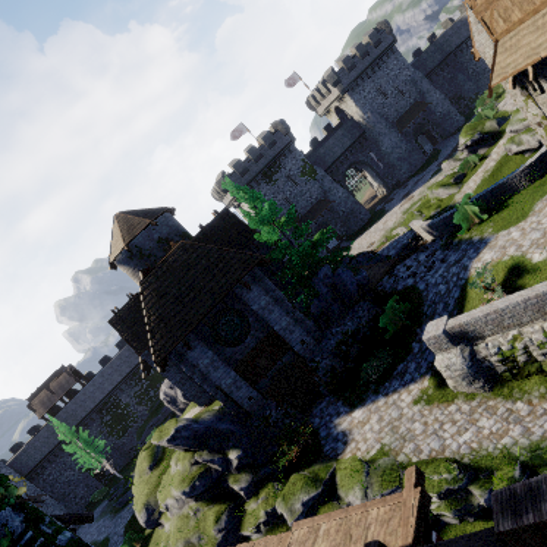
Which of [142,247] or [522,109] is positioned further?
[142,247]

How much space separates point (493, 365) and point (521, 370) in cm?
95

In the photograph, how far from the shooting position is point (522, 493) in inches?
43.8

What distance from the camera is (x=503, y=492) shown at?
1.16 metres

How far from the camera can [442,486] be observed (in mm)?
14870

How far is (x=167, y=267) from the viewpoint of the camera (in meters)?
23.9

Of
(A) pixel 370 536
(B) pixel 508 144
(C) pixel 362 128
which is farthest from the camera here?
(C) pixel 362 128

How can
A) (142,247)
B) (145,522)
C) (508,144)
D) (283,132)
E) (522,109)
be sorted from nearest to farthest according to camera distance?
1. (522,109)
2. (145,522)
3. (508,144)
4. (142,247)
5. (283,132)

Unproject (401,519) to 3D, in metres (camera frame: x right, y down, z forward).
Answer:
(2.64, 5.08, 9.12)

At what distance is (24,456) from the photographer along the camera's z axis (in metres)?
59.2

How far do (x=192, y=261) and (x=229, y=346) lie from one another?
14.9 feet

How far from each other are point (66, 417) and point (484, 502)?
57.2m

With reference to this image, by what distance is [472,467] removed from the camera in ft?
48.6

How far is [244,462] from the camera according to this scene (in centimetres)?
2151

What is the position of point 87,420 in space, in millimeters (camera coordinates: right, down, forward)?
(-23251, 18712, 60840)

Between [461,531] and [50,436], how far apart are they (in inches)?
2255

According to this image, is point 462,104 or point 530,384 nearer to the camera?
point 530,384

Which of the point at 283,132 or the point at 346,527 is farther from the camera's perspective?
the point at 283,132

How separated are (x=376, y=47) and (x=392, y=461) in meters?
59.6

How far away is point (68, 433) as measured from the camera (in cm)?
5358

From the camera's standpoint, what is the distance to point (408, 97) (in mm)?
64758

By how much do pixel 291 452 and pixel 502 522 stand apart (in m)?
20.5

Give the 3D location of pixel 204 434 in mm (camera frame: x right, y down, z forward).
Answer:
(-3278, 7910, 22834)
